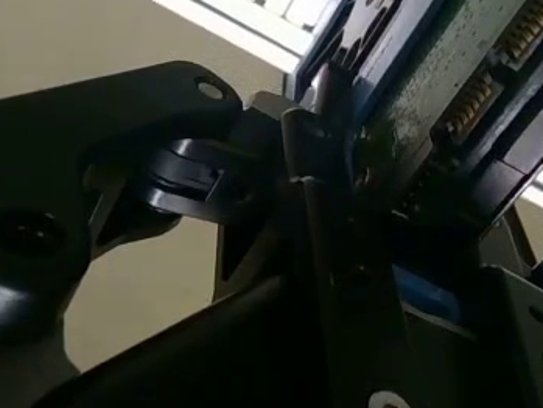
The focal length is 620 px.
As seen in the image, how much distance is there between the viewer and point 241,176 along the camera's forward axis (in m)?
0.112

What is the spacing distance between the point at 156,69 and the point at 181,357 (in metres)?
0.057

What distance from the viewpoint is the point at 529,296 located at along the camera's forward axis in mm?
97

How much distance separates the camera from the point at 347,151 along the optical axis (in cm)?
12.6

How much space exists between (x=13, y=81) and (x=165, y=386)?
151.9 cm

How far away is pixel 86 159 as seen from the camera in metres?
0.088

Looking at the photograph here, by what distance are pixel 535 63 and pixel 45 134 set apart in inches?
2.95

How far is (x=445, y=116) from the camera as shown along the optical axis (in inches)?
4.12

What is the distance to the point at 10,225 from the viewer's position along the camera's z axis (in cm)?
7.4

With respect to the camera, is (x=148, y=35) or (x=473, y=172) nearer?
(x=473, y=172)

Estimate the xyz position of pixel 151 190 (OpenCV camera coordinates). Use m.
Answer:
(-0.020, -0.002, 0.107)

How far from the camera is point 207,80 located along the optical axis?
4.60 inches

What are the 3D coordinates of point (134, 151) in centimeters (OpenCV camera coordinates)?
(-2.1, -0.8, 9.7)

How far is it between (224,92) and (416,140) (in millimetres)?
36

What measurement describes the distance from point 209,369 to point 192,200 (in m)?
0.042

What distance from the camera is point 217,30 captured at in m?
0.459

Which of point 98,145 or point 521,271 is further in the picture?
point 521,271

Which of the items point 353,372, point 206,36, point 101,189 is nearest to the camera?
point 353,372

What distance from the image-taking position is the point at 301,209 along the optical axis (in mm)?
95

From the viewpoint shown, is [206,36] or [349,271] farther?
[206,36]

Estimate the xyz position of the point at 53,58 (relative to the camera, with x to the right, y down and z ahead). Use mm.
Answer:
(-473, -321, 1392)

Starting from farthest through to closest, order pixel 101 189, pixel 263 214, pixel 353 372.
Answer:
pixel 263 214, pixel 101 189, pixel 353 372

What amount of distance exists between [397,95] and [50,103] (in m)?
0.065
